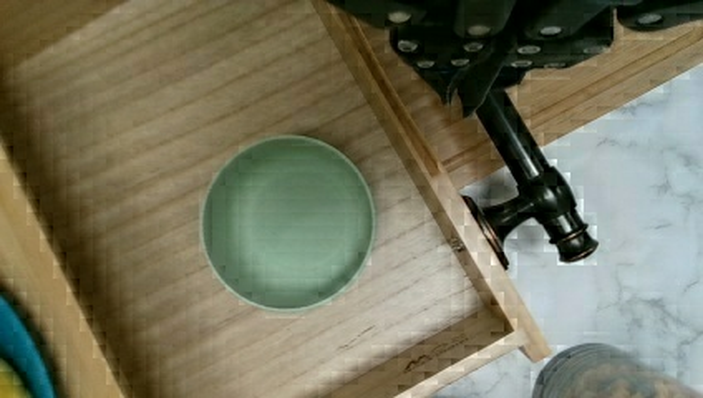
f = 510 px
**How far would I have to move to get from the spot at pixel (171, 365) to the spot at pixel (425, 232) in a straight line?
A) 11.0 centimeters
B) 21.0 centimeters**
B

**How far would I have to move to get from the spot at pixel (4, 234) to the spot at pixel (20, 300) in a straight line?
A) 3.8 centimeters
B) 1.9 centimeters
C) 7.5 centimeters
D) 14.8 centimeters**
A

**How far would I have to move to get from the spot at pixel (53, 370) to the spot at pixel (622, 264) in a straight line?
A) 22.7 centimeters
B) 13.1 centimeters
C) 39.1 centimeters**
C

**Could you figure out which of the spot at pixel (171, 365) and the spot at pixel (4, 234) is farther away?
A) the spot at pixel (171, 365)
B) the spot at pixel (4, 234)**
A

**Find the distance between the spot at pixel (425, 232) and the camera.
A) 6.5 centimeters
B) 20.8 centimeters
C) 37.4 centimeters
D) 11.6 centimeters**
C

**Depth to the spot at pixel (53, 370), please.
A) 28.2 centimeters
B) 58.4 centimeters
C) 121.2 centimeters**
A

